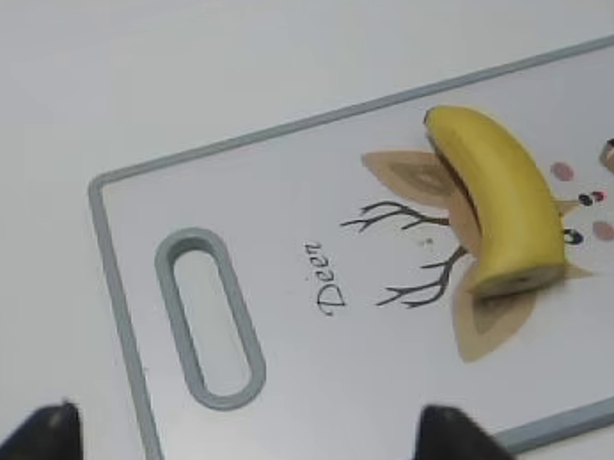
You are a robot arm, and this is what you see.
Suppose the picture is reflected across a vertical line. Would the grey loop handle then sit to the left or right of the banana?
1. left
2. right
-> 2
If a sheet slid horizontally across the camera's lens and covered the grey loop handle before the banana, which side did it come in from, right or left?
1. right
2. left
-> 2
